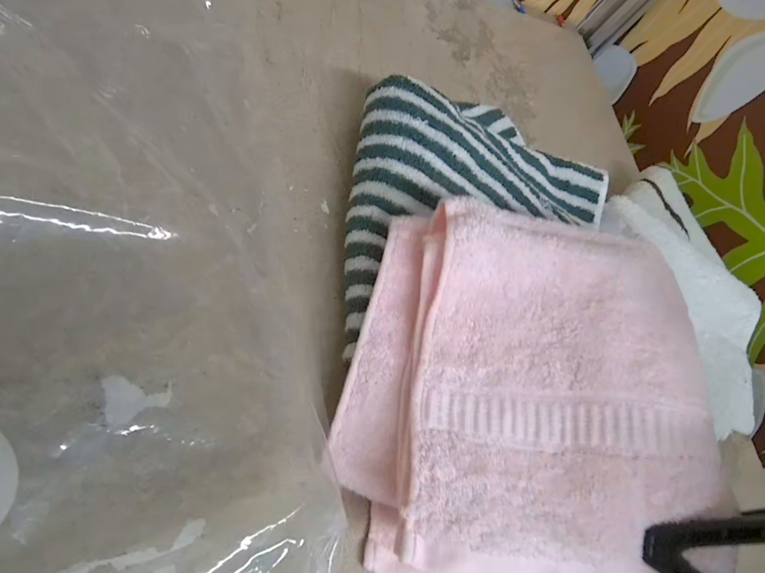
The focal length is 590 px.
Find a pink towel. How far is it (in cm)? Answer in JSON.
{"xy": [521, 435], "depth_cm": 28.3}
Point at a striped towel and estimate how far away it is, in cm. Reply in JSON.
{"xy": [438, 148], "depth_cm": 37.2}
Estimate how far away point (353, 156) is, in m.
0.390
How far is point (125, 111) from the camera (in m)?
0.307
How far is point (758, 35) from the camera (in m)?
0.602
